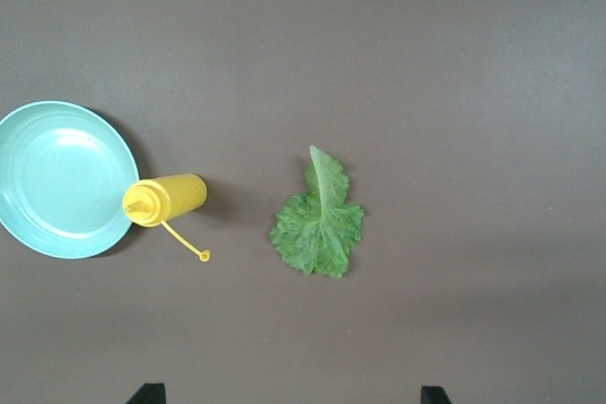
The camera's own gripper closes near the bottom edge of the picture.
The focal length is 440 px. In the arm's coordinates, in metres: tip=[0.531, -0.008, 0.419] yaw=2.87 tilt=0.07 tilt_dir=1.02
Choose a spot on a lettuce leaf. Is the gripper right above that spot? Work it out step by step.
Lettuce leaf: pixel (317, 231)
Where the gripper would land: (320, 228)
Offset right in the image: about -0.004 m
Offset up in the image: about -0.005 m
Image right, in the arm's axes = (cos(yaw), sin(yaw)) = (cos(2.87), sin(2.87)) = (-0.963, 0.268)
Image up, in the arm's axes = (-sin(yaw), cos(yaw)) = (-0.268, -0.963)
Move = offset right * image right + offset up * image up = -0.004 * (-0.963, 0.268) + (-0.005) * (-0.268, -0.963) = (0.005, 0.004) m
Goal = tip + move = (0.531, -0.008) + (0.005, 0.004) = (0.536, -0.004) m
Length of the move = sqrt(0.005^2 + 0.004^2) = 0.006 m
Lined up (within 0.02 m)? 0.006 < 0.02, so yes
